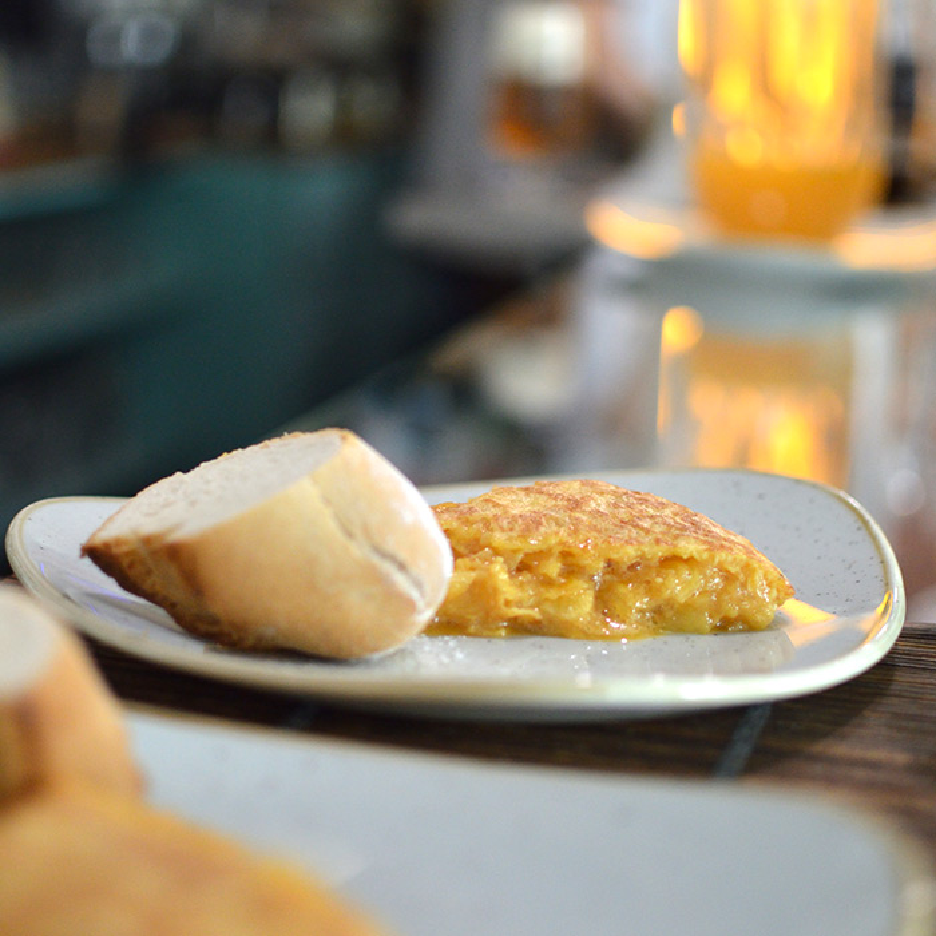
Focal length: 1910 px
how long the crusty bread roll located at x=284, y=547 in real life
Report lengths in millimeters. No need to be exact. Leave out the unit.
83

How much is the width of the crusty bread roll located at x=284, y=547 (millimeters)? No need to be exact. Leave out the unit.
48

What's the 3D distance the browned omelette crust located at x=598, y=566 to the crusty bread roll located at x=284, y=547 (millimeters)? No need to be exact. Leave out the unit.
94

